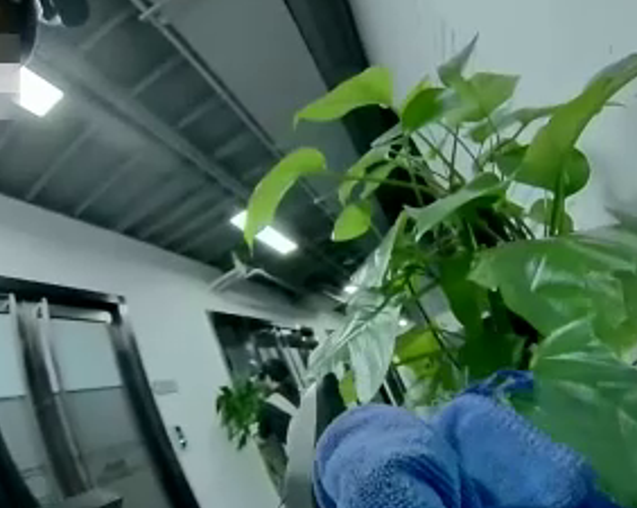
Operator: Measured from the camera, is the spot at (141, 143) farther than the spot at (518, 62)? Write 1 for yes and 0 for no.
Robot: 1
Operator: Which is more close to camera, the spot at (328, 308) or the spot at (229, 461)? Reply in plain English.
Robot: Looking at the spot at (328, 308) and the spot at (229, 461), the camera sits closer to the spot at (229, 461).
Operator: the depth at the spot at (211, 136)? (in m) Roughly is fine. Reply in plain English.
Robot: The spot at (211, 136) appears at a camera distance of 3.0 metres.
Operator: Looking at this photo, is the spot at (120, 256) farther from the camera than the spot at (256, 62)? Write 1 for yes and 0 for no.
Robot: 1
